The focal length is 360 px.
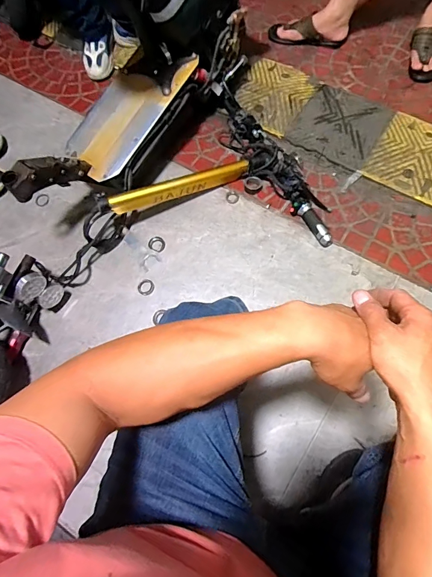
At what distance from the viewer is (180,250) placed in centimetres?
101.4

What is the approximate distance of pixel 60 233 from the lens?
42.99 inches

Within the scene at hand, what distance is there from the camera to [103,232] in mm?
994

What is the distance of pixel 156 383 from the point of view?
0.349 meters

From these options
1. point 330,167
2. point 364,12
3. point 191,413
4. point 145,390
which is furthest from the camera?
point 364,12

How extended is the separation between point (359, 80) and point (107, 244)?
3.317ft

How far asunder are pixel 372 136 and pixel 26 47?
125.7 cm

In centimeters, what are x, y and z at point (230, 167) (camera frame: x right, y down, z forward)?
(4.1, -34.9, 105.0)

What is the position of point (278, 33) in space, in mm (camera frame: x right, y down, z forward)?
(224, -907, 1294)

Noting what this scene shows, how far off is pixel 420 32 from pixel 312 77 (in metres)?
0.394

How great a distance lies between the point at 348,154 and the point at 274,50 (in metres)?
0.529

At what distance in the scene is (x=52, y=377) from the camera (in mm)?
349

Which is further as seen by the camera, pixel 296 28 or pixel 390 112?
pixel 296 28

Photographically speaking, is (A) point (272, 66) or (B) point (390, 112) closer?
(B) point (390, 112)

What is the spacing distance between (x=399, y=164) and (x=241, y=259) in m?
0.549

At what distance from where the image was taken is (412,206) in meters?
1.018

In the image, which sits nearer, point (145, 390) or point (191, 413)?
point (145, 390)

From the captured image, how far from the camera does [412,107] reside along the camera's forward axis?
1.192 m

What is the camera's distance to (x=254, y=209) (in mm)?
1037

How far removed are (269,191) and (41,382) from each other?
849 millimetres

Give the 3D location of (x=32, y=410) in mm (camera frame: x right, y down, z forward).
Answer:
(-161, 107, 318)

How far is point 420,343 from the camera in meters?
0.367

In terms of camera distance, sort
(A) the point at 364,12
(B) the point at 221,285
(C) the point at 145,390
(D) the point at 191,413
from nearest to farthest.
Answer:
(C) the point at 145,390 < (D) the point at 191,413 < (B) the point at 221,285 < (A) the point at 364,12
